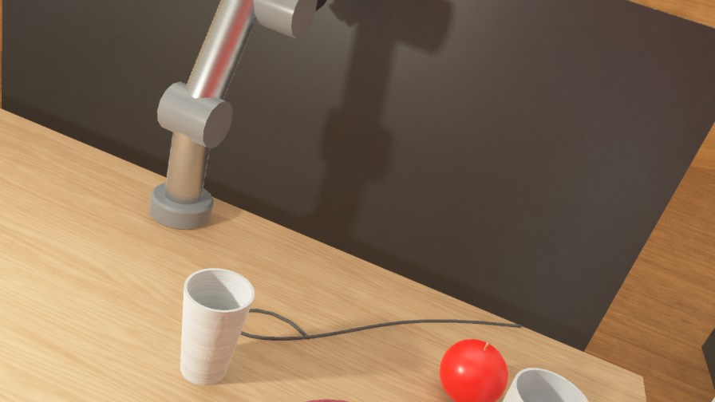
- How far from the camera would you say the cup near [211, 326] is?
- Around 63.5 cm
- is the camera less than 100 cm away from the surface at [230, 198]
- No
- What depth would a depth sensor at the camera report for the surface at [134, 359]?
- Around 69.0 cm
- Depth order question: does the surface at [242, 397] come after the surface at [177, 54] going away from the camera?
- No
- Tell me the distance from the camera to the surface at [175, 143].
- Around 89.0 cm
- Is the surface at [181, 90] or is the surface at [513, 14] the farther one from the camera?
- The surface at [513, 14]
